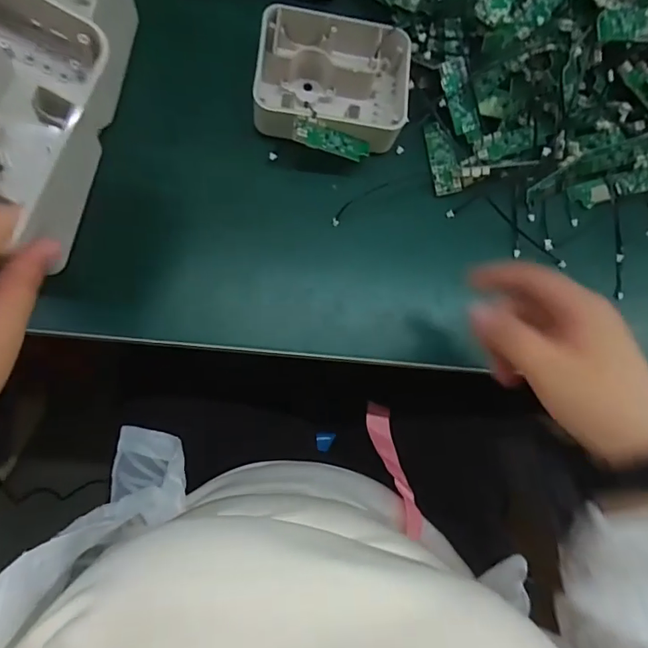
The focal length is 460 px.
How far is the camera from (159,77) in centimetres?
40.1

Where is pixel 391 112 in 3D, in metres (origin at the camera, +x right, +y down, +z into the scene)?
(0.062, -0.193, 0.425)

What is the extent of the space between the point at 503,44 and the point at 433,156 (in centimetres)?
10.2

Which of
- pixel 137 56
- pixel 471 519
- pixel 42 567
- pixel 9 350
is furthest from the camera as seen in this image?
pixel 471 519

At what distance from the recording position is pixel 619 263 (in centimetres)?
42.9

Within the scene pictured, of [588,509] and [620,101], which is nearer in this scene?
[588,509]

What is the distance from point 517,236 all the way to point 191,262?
0.290m

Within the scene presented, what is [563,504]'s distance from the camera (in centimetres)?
29.1

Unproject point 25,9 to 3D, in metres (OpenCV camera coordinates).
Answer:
(-0.160, -0.169, 0.248)

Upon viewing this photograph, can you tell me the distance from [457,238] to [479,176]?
2.15 inches

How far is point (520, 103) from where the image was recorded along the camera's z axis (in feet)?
1.379

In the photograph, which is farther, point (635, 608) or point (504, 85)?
point (504, 85)

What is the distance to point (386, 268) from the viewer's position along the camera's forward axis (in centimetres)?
40.7

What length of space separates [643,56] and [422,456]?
1.402ft

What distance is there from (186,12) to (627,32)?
375 millimetres

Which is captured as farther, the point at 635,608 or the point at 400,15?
the point at 400,15

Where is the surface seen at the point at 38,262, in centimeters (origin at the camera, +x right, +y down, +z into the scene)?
(-15.0, -3.2, 24.1)

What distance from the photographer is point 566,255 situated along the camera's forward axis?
426 mm

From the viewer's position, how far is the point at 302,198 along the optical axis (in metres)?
0.405

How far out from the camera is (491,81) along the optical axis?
40.6 cm

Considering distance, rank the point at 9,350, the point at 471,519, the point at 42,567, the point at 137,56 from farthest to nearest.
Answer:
the point at 471,519 → the point at 137,56 → the point at 42,567 → the point at 9,350

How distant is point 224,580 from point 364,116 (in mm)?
380

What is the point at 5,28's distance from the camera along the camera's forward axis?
0.815 ft
